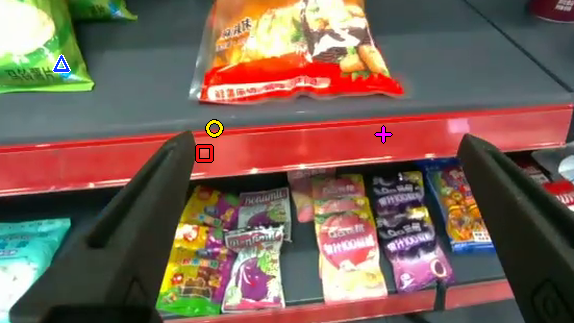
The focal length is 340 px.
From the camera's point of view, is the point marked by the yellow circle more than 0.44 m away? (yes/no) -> no
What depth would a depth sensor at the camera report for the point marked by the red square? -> 0.285 m from the camera.
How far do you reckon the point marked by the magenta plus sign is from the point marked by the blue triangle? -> Straight line: 0.295 m.
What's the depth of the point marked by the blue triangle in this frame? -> 0.320 m.
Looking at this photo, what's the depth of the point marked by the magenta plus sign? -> About 0.290 m.
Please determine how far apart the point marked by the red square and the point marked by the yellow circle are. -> Best guess: 0.022 m.
